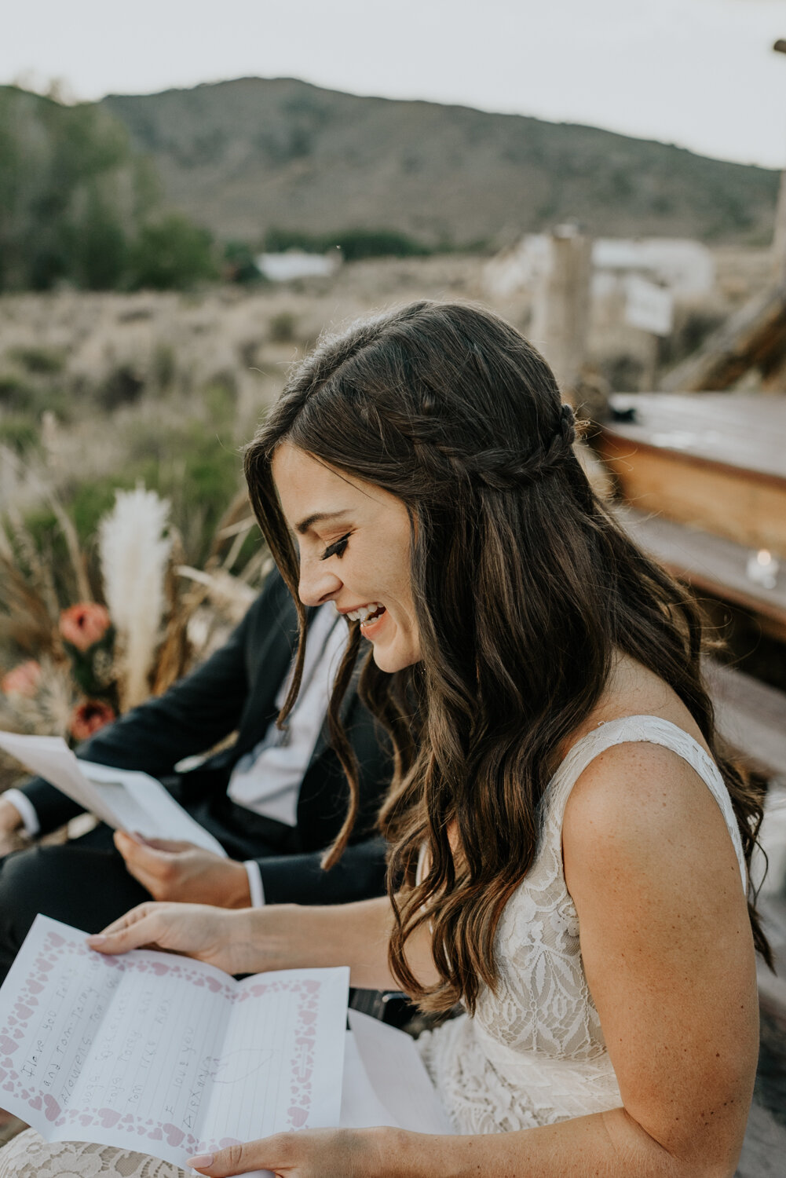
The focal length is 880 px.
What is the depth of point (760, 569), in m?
3.07
